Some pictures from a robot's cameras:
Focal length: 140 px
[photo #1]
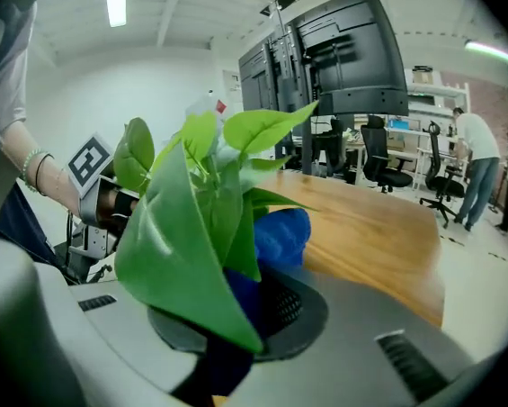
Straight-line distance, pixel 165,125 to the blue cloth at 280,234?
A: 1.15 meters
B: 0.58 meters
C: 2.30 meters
C
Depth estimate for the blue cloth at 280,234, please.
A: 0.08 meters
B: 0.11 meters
B
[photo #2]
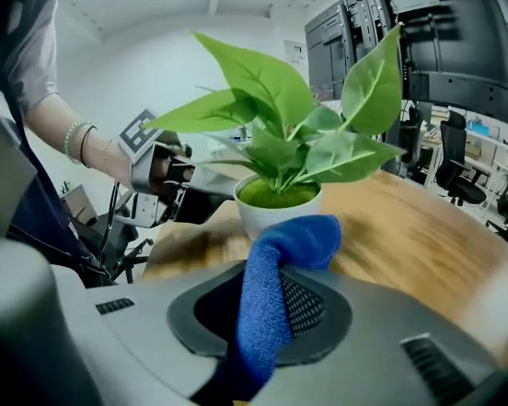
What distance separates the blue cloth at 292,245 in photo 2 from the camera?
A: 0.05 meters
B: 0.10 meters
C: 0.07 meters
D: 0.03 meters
B
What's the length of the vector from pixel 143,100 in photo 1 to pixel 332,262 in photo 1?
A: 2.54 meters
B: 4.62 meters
A
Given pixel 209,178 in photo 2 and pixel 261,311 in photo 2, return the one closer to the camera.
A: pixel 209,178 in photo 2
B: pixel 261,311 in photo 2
B
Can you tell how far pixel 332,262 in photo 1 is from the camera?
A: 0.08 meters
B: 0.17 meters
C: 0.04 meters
B
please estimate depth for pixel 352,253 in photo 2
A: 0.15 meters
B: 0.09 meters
A
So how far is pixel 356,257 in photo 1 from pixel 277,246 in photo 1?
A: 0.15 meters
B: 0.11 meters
A
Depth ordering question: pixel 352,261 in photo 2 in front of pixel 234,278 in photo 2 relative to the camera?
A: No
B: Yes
A
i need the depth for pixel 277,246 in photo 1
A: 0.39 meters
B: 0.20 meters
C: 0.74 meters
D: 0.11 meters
D
